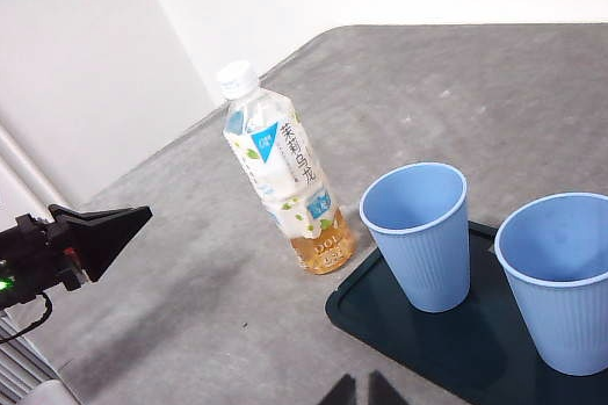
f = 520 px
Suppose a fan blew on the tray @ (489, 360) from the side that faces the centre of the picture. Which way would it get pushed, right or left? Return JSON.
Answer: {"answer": "right"}
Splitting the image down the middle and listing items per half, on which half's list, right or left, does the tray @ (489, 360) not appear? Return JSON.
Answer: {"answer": "left"}
